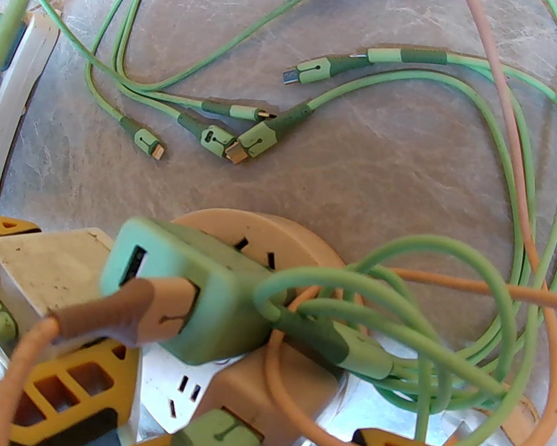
est. distance the beige adapter at (x=244, y=388) to the green USB charger at (x=220, y=301) (cm) = 2.0
est. distance the round beige socket at (x=292, y=244) to the white cube plug at (x=39, y=267) (cm) = 8.3
est. distance the surface at (x=47, y=328) to the surface at (x=123, y=316) (cm) = 1.6
est. distance the surface at (x=532, y=406) to the surface at (x=335, y=95) (cm) = 14.8
est. distance the surface at (x=291, y=50) to the surface at (x=373, y=243) (cm) = 9.2
